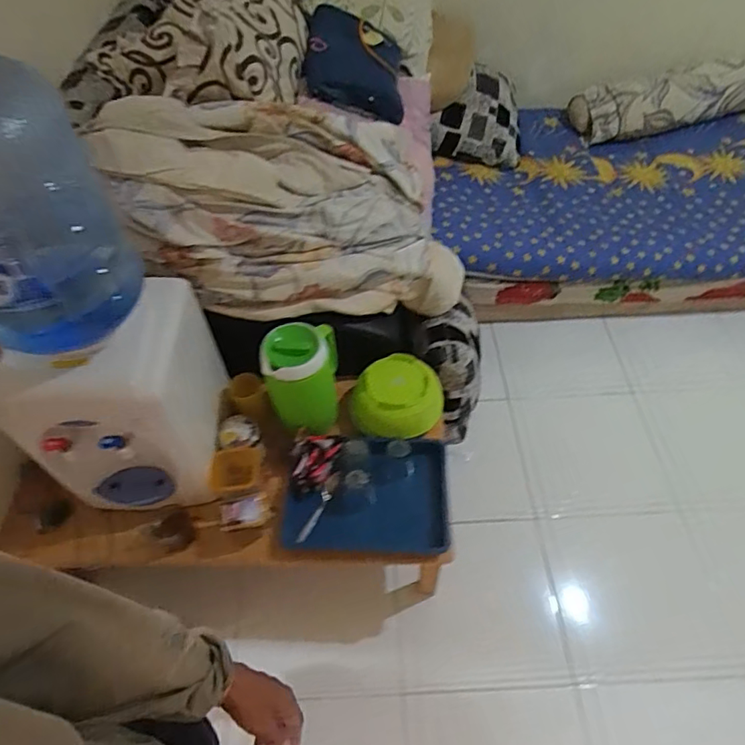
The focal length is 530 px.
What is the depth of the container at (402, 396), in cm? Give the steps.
Endpoints: (348, 397), (443, 396)
Physical size ≈ 22.7 cm
Apparent size = √((443 − 348)² + (397 − 396)²) = 95 px
Distance from the camera = focal length × physical size / apparent size = 530 × 22.7 / 95 = 126.6 cm
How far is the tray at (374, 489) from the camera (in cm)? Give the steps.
Endpoints: (284, 497), (447, 497)
Physical size ≈ 35.6 cm
Apparent size = 447 − 284 = 163 px
Distance from the camera = focal length × physical size / apparent size = 530 × 35.6 / 163 = 115.8 cm
